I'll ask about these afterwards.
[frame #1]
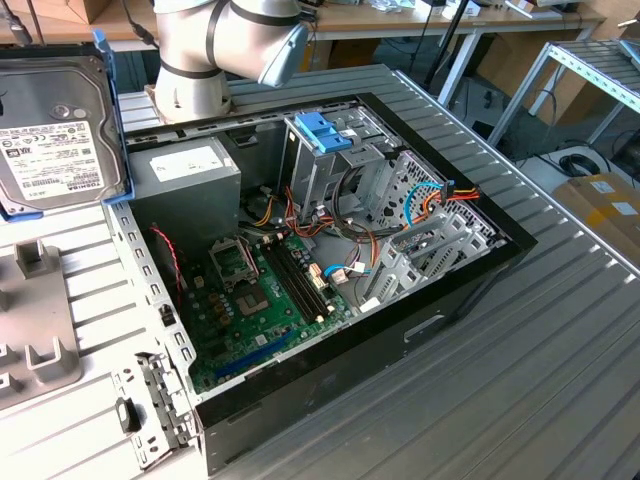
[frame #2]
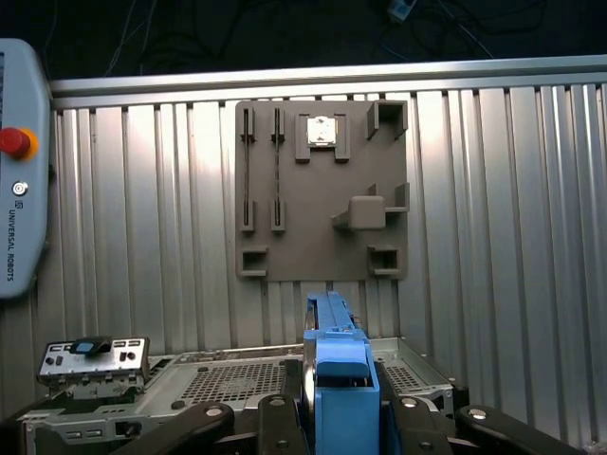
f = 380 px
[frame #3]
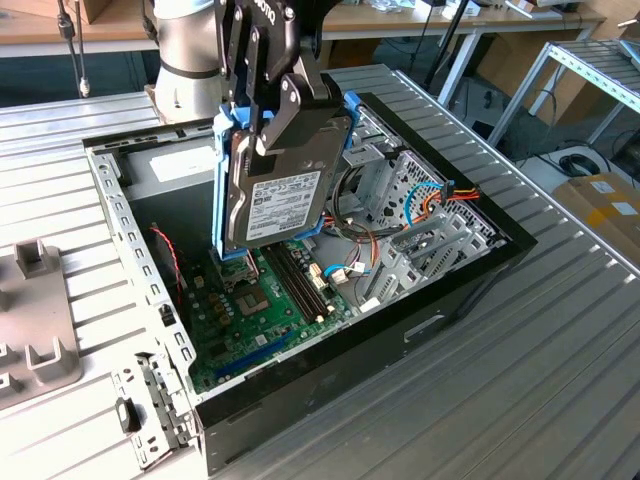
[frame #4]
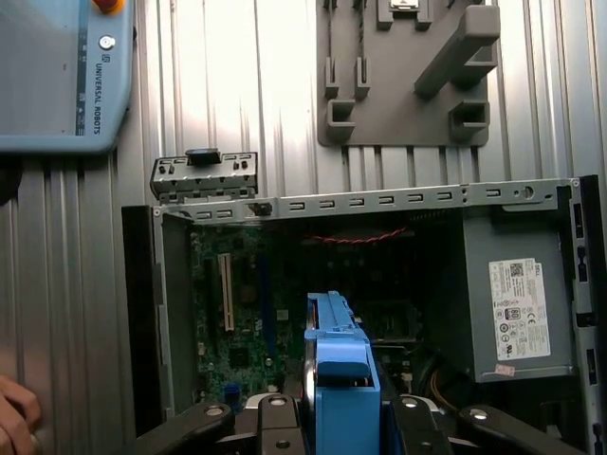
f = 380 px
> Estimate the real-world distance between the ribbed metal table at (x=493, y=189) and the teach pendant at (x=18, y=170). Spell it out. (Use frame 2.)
five hundred fifty-eight millimetres
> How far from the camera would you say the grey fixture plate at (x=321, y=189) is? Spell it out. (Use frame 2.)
four hundred fifty-one millimetres
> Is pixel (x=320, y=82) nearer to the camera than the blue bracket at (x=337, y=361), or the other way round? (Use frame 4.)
the blue bracket at (x=337, y=361)
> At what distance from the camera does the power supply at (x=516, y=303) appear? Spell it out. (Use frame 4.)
two hundred ninety-three millimetres
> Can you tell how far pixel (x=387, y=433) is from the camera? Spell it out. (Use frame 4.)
one hundred fourteen millimetres
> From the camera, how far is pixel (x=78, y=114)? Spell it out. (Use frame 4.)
four hundred fifteen millimetres
